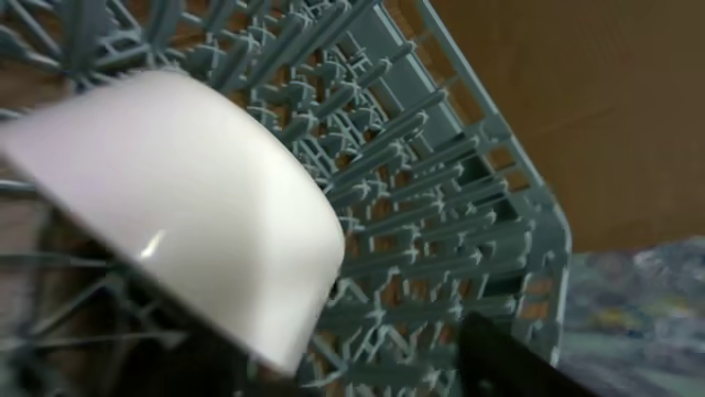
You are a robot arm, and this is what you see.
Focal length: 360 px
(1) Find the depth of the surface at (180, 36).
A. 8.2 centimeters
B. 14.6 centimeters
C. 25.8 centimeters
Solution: C. 25.8 centimeters
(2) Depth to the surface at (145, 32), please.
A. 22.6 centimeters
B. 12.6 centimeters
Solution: A. 22.6 centimeters
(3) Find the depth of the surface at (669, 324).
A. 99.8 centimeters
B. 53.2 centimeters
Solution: B. 53.2 centimeters
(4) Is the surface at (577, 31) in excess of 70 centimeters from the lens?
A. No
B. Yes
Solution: A. No
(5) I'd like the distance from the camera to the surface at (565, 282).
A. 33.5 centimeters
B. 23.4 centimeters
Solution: A. 33.5 centimeters
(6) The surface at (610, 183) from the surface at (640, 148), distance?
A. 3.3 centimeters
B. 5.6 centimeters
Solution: B. 5.6 centimeters
